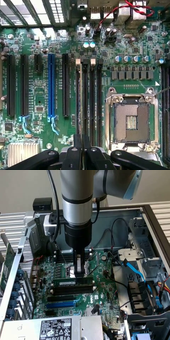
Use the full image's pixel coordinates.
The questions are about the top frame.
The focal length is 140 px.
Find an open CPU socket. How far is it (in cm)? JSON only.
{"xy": [132, 122], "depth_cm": 20.3}
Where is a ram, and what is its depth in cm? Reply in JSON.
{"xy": [79, 99], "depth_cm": 20.6}
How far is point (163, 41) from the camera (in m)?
0.203
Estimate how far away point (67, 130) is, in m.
0.207
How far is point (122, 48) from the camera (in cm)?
20.6
